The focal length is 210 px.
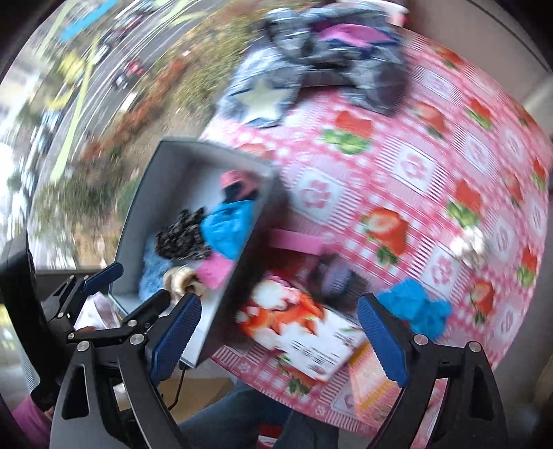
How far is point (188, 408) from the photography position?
0.595 m

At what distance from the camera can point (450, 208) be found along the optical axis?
265 millimetres

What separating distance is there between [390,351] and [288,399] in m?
0.293

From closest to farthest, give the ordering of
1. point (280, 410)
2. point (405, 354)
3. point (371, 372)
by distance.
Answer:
point (405, 354) → point (371, 372) → point (280, 410)

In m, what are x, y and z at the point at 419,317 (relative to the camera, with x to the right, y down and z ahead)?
(0.191, 0.111, 0.229)

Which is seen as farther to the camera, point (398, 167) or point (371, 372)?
point (398, 167)

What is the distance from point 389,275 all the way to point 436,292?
9.3 centimetres

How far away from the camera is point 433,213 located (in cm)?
27.2

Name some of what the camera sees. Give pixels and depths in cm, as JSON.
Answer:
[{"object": "blue cloth", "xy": [415, 307], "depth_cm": 23.2}, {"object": "pink printed carton", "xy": [321, 349], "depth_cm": 23.2}, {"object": "star", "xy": [262, 100], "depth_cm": 33.0}, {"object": "pink strawberry-patterned cloth", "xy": [397, 173], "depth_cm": 28.9}, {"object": "grey open box", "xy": [251, 240], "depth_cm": 24.7}]

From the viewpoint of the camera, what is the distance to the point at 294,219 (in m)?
0.319

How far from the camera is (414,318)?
22.7cm

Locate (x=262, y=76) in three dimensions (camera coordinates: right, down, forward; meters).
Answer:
(-0.028, -0.283, 0.299)

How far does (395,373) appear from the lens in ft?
0.198

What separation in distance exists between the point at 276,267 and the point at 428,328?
0.248 meters

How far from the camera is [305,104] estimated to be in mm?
329

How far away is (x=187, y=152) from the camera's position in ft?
1.037

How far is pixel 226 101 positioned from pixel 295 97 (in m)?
0.131

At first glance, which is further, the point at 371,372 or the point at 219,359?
the point at 219,359
